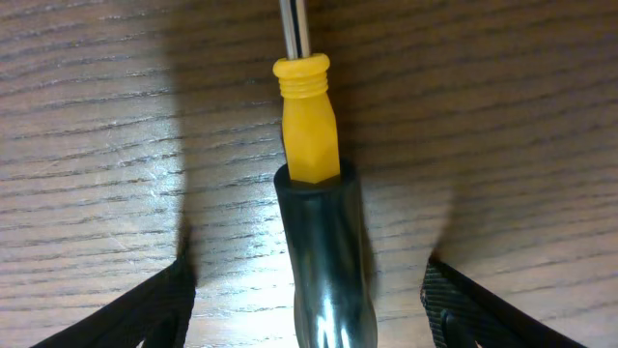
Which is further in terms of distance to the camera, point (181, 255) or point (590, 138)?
point (181, 255)

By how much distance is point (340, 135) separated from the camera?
7.4 centimetres

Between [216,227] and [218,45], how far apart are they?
0.159ft

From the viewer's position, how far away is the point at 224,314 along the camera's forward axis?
10.7 centimetres

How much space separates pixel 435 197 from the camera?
8.2 centimetres

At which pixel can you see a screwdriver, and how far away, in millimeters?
[309, 145], 60 millimeters

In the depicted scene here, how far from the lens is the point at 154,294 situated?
0.07m

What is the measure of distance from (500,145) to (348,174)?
40 mm

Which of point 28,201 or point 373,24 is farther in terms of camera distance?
point 28,201

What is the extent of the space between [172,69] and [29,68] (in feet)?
0.10

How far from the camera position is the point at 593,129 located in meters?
0.07

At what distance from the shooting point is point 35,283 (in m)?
0.10

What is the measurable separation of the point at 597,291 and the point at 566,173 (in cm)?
5.0

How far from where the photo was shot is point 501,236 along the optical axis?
0.290ft

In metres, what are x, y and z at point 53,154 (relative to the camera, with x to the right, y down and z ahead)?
(-0.064, -0.005, 0.078)

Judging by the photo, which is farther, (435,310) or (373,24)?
(435,310)

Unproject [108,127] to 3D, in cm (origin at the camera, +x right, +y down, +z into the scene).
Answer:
(-4.7, -1.1, 7.4)

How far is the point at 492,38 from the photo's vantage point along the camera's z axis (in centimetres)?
6.3
